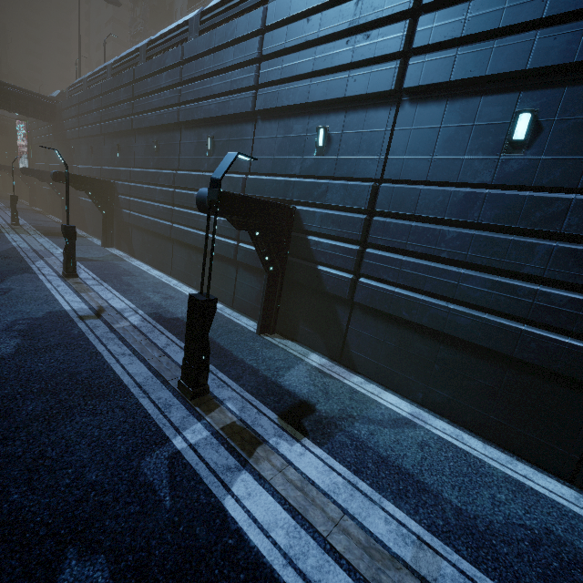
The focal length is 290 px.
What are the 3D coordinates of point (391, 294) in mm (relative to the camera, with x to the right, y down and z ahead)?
(2879, 92, 8414)

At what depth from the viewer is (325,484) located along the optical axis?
532 centimetres

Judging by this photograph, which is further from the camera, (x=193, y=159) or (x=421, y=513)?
(x=193, y=159)

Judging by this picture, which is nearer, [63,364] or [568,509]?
[568,509]

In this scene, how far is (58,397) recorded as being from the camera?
6.27 metres

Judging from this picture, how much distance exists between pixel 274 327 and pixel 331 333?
7.92ft

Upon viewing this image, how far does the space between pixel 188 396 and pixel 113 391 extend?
5.60 ft

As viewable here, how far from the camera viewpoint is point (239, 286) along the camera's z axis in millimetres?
13266

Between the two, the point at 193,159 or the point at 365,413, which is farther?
the point at 193,159

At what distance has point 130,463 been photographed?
5047 mm

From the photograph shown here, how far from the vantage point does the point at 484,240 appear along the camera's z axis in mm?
6852

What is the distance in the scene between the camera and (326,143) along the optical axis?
970cm

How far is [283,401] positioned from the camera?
7480 millimetres

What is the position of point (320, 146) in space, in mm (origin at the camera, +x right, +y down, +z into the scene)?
(961, -4868, 9766)

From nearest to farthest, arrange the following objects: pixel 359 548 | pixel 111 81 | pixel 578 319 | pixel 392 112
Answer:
pixel 359 548 < pixel 578 319 < pixel 392 112 < pixel 111 81

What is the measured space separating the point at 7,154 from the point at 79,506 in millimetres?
80541

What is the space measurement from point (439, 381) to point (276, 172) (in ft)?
29.7

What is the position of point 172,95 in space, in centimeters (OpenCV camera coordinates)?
(-628, -1037, 1540)

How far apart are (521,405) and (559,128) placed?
19.9ft

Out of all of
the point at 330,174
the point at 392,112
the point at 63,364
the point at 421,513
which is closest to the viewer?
the point at 421,513

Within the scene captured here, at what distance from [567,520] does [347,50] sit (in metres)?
12.5

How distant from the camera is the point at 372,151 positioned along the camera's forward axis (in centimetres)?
870

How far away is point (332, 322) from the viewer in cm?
1009
